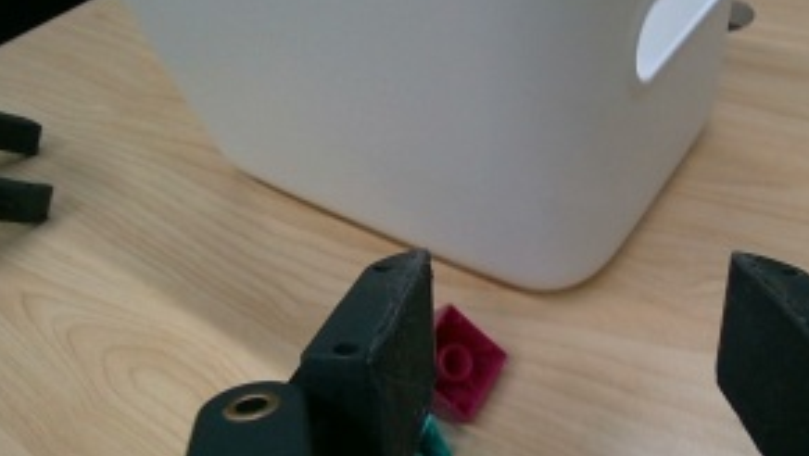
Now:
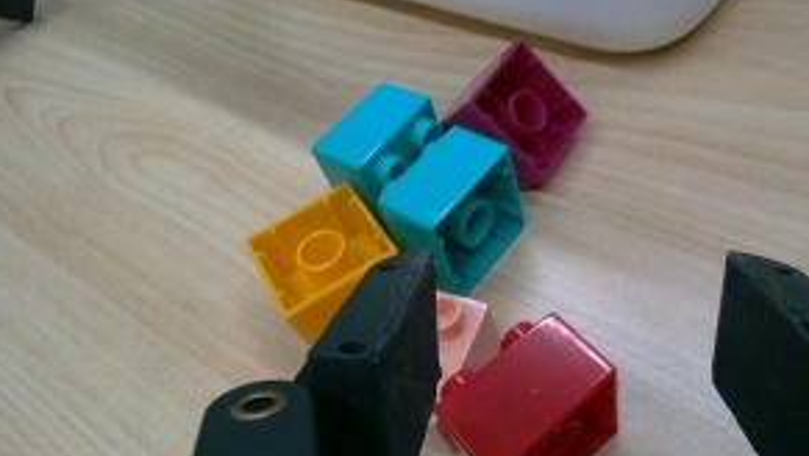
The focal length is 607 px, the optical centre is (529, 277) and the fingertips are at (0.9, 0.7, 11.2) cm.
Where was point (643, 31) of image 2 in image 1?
[562, 266]
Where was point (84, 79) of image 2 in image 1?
[91, 286]
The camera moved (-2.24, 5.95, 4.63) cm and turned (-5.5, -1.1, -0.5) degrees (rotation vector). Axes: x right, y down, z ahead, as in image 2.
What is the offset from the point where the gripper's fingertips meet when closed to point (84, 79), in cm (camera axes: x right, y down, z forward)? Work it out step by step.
Same point in image 1: (91, 286)
Lens distortion: small
Without the rotation = (91, 286) rotated by (5.5, 1.1, 0.5) degrees = (107, 224)
Parallax in y = 224 - 79 = 145 px
Pixels from centre = 224 - 277 = -53 px
Depth = (focal length * move down - pixels from centre * move ahead) / parallax = (607 * 5.95 - (-53) * 4.63) / 145 = (3611.65 - (-245.39)) / 145 = 3857.04 / 145 = 26.6 cm
Right of the camera: about -19.7 cm
Down from the camera: about -8.8 cm
Offset = (right, down, depth) - fingertips = (-19.7, -8.8, 26.6) - (0.9, 0.7, 11.2) = (-20.6, -9.5, 15.4) cm
Between the fingers? no
